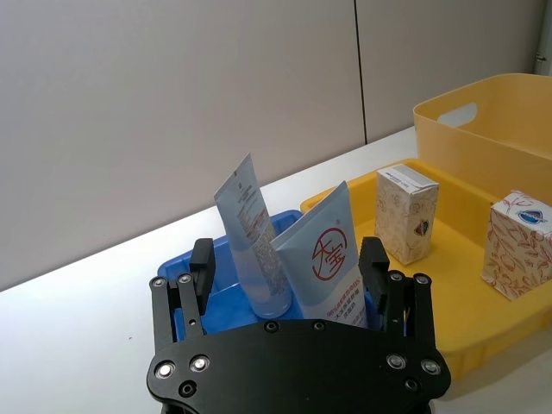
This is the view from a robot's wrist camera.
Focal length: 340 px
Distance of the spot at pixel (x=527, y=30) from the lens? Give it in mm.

726 mm

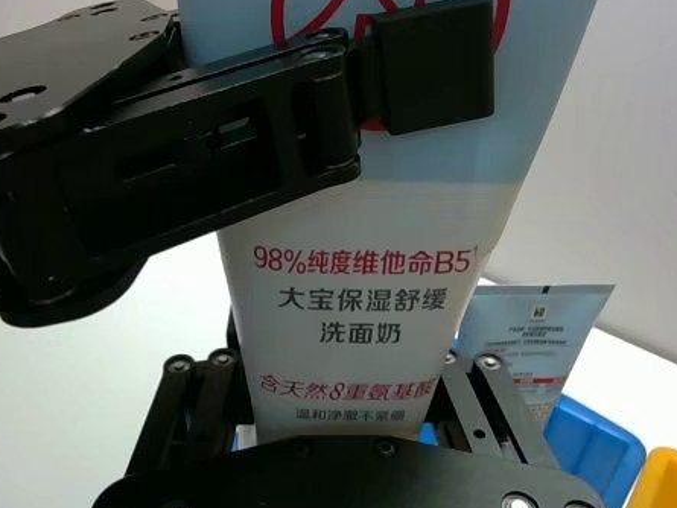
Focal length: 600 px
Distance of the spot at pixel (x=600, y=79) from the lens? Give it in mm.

504 mm

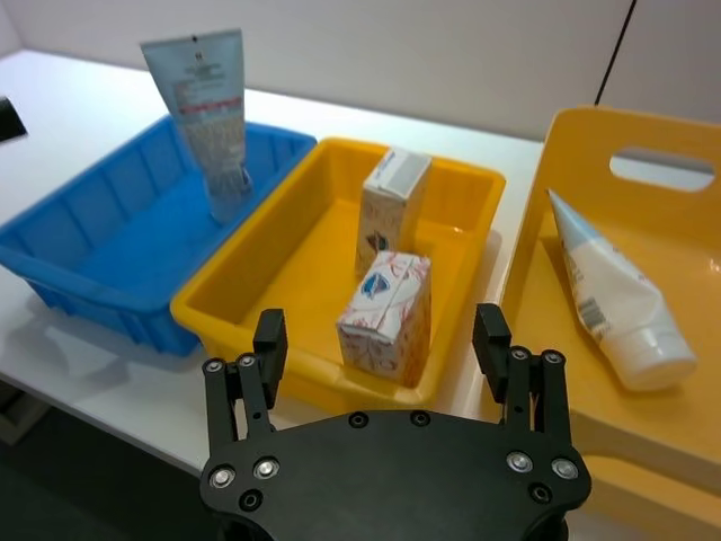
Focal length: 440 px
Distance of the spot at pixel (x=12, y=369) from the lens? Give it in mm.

339 mm

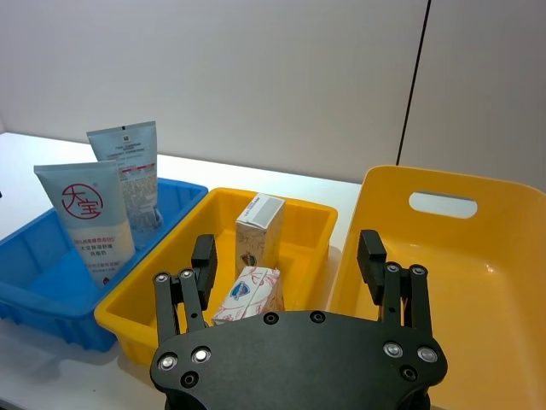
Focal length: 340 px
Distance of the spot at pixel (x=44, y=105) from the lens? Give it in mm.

755 mm

